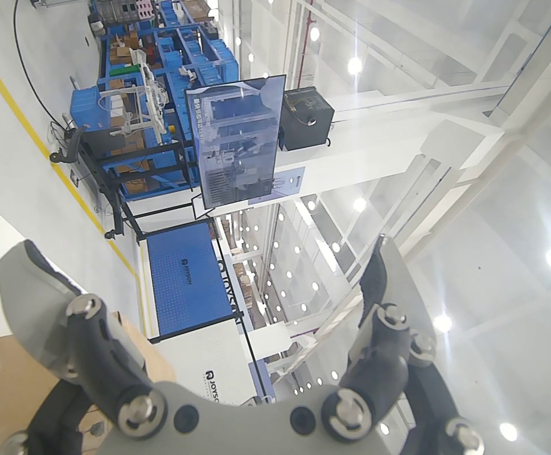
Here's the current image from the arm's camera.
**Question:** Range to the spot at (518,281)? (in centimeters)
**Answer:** 425.7 centimeters

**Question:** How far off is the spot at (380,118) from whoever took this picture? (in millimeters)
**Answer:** 3960 millimeters

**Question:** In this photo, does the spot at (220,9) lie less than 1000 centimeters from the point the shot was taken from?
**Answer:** yep

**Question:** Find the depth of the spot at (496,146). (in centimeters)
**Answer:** 433.7 centimeters

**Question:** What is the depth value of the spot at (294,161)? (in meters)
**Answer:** 3.540 meters

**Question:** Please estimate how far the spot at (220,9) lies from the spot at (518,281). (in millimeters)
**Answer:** 7681 millimeters

